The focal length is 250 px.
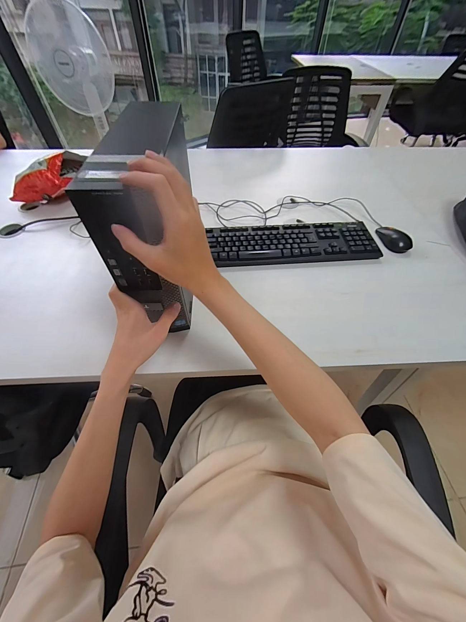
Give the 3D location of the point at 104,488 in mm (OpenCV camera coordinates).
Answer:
(-187, 258, 358)

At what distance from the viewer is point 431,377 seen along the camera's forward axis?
109.0 centimetres

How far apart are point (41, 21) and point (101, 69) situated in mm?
306

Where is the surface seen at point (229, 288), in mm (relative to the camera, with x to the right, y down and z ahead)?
(-4, -30, 324)

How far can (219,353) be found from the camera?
0.48 m

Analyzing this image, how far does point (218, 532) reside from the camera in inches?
12.29

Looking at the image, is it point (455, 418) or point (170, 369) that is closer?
point (170, 369)

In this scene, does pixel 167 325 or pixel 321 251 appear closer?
pixel 167 325

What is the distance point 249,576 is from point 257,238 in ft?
1.98

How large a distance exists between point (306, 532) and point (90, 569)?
271mm

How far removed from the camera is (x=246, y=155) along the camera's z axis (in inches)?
42.65

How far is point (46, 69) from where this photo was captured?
1375 mm

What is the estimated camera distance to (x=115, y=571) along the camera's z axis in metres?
0.37

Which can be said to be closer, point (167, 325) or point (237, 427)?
point (167, 325)

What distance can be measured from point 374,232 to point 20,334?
900 mm

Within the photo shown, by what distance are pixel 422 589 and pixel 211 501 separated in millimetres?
245

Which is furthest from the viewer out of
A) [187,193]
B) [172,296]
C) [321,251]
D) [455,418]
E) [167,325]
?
[455,418]

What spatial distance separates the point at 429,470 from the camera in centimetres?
42.0

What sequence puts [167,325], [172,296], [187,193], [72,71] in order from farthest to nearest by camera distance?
[72,71]
[172,296]
[167,325]
[187,193]

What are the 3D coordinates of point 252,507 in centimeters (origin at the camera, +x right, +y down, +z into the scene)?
(2.8, 27.6, 34.6)

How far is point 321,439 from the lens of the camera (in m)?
0.30

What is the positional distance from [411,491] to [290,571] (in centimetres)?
16.4

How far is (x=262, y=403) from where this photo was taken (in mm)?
488
